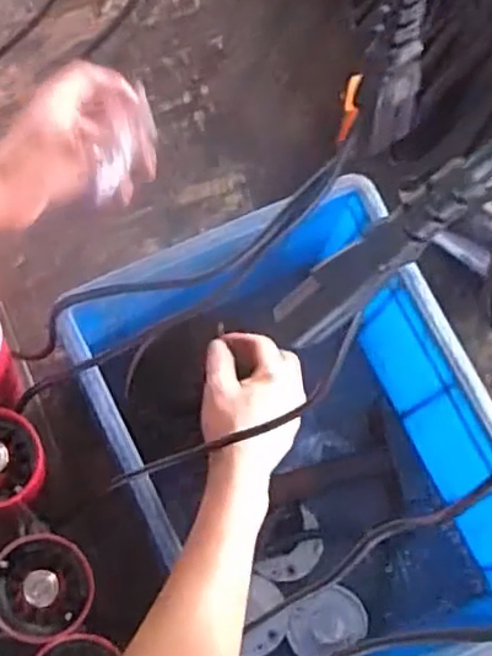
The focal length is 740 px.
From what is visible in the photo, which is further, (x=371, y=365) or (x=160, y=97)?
(x=160, y=97)

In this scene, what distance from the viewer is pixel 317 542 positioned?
69.2cm

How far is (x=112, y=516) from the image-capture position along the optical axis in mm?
697

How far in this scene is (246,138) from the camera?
863 mm

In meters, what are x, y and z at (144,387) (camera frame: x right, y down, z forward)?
(-0.104, 0.061, 0.740)

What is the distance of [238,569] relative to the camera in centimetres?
49.1

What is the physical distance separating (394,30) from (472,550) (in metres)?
0.554

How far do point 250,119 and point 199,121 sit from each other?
58mm

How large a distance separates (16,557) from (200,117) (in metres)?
0.535

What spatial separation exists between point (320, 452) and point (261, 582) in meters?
0.139

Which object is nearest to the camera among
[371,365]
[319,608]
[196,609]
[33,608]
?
[196,609]

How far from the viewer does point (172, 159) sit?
839 mm

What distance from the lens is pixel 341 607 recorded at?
26.47 inches

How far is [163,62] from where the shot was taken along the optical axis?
88.4cm

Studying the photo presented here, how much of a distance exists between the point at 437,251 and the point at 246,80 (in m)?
0.287

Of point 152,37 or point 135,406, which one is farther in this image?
point 152,37

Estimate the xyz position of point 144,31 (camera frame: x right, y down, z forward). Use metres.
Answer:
(-0.120, -0.331, 0.883)

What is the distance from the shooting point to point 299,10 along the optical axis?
928 mm

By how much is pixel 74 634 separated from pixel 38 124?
371 millimetres

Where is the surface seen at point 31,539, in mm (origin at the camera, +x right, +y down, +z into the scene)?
(-161, 159, 524)

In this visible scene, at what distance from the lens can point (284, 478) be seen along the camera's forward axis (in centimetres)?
69.6

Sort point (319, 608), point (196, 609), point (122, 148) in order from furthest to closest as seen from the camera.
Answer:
point (319, 608) → point (122, 148) → point (196, 609)

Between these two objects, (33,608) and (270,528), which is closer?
(33,608)
